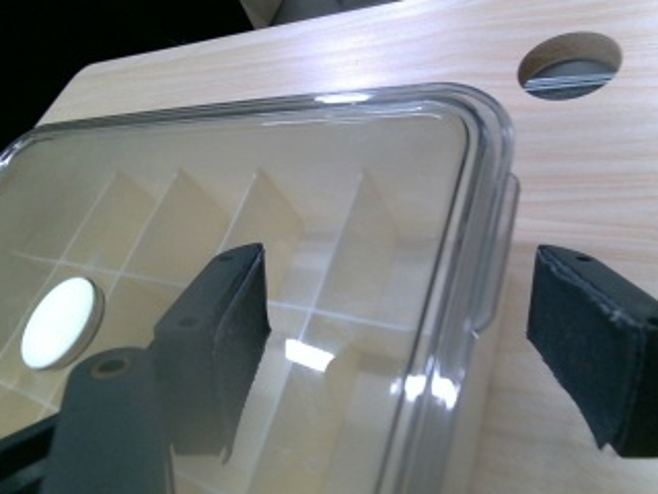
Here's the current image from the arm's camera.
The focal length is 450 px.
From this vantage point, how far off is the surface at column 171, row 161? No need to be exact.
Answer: 24 centimetres from the camera.
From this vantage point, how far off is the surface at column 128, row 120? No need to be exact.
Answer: 23 centimetres from the camera.
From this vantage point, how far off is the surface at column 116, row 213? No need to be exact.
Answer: 28 centimetres from the camera.
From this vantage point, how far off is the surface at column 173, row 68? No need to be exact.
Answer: 43 centimetres from the camera.
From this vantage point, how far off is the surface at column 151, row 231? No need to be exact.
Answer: 23 centimetres from the camera.
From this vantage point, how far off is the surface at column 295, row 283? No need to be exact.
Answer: 23 centimetres from the camera.
